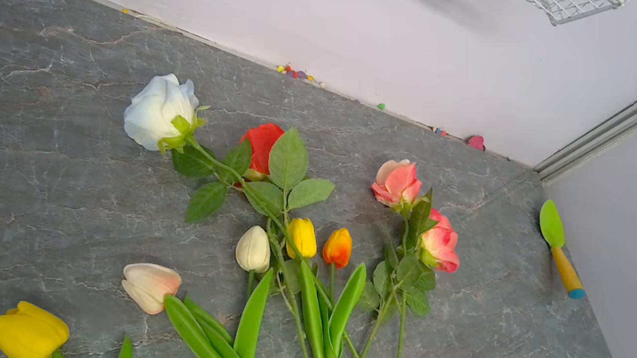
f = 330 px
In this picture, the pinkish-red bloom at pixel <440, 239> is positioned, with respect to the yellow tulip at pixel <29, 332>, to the right.
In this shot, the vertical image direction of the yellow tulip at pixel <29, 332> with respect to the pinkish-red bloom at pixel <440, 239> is down.
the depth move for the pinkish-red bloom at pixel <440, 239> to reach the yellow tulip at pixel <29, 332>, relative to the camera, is closer
